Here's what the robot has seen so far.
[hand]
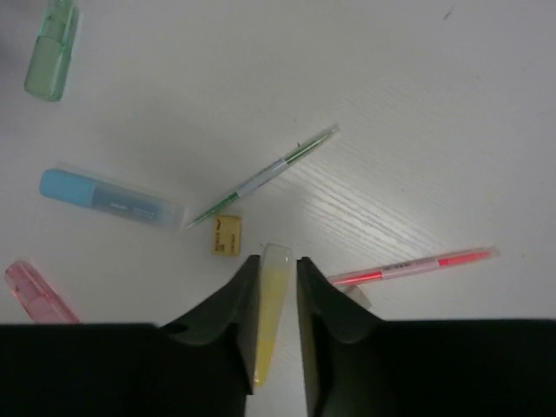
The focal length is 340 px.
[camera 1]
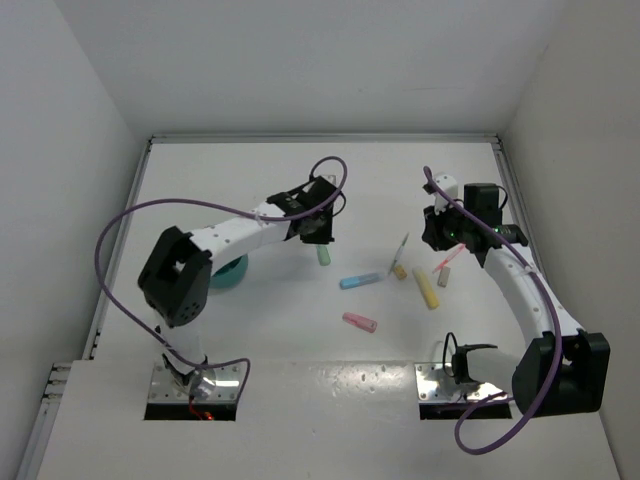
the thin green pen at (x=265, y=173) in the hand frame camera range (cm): 29
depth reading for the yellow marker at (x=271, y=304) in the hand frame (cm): 29
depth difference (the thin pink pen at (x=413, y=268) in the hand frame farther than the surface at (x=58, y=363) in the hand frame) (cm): 26
